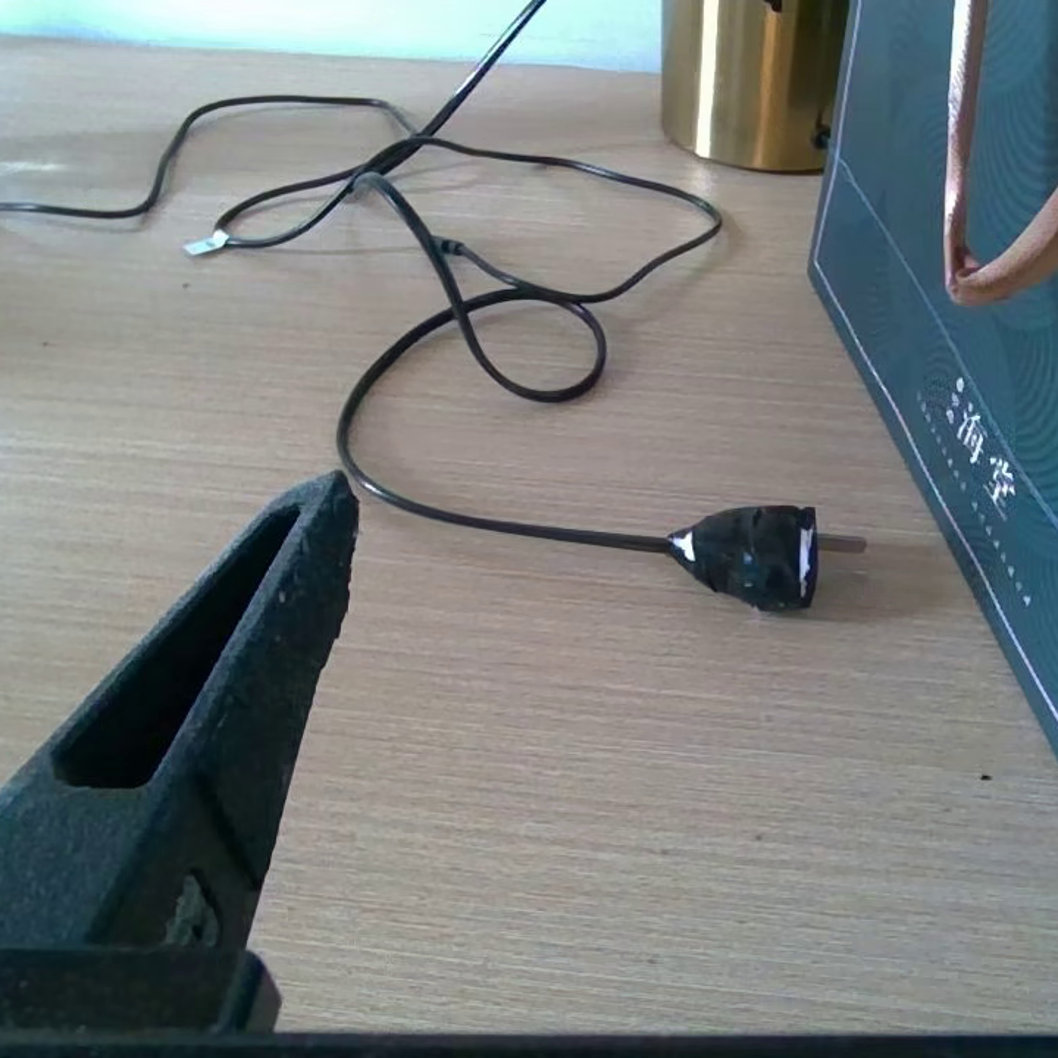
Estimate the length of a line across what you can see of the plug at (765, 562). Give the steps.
Real size ~ 3.2 cm
Edges: (765, 506), (765, 610)
Size in pixels = 610 - 506 = 104 px
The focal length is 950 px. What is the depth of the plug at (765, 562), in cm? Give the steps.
Distance from the camera = focal length * real size / size in pixels = 950 * 3.2 / 104 = 29.2 cm
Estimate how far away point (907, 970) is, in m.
0.216
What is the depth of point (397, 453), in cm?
33.6
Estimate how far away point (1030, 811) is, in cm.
24.3
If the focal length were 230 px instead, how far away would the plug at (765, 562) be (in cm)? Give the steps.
Distance from the camera = focal length * real size / size in pixels = 230 * 3.2 / 104 = 7.1 cm
